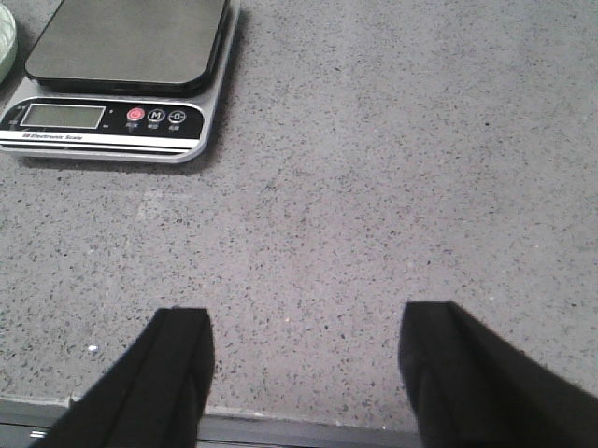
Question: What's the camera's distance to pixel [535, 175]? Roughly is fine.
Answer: 32 centimetres

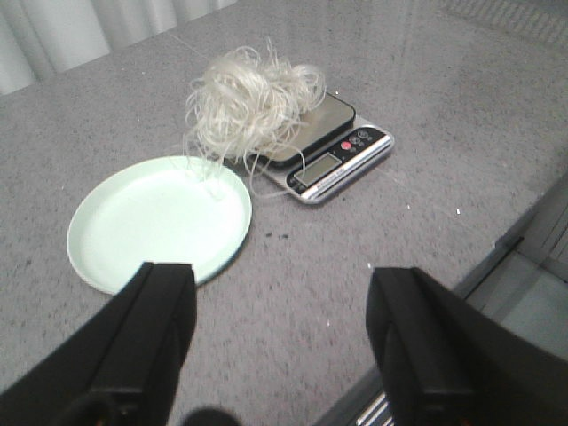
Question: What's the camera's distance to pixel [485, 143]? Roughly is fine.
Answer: 52 centimetres

